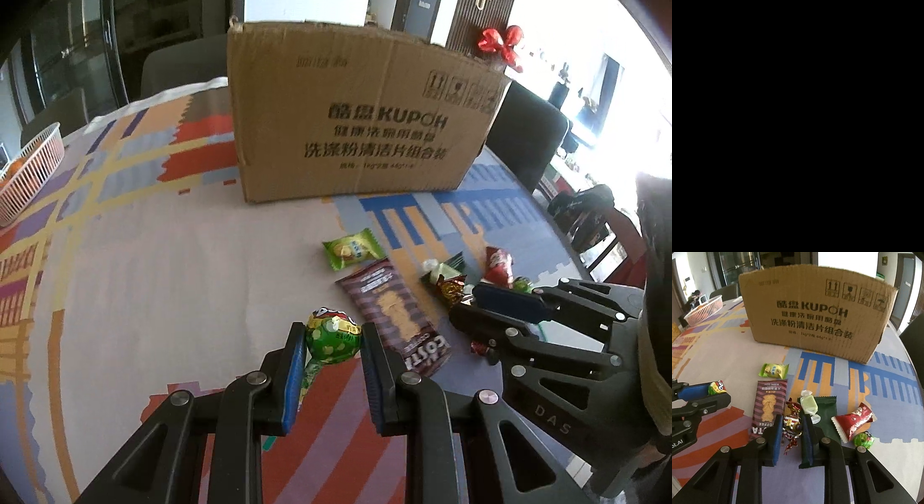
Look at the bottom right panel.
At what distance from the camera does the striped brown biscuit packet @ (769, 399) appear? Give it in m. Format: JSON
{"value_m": 0.152}
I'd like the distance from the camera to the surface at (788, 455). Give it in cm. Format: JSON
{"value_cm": 11.8}
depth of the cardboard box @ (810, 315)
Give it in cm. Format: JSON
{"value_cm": 15.6}
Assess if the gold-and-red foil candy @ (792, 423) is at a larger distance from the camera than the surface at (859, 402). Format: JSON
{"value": false}
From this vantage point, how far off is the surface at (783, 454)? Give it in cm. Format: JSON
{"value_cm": 11.9}
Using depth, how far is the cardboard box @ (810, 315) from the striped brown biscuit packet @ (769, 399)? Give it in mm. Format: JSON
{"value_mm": 130}
